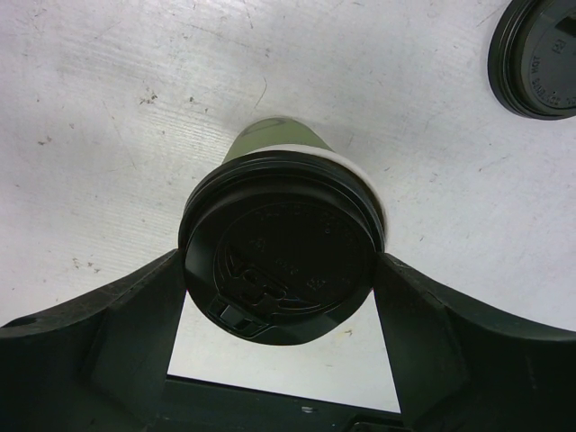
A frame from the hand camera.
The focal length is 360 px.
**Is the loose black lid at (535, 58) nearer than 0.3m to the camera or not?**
Yes

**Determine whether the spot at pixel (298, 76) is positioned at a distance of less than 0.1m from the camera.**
No

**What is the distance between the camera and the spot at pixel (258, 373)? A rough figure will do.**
0.36m

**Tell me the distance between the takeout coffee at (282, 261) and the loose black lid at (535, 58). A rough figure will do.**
0.20m

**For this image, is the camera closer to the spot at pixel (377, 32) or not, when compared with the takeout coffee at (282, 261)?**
No

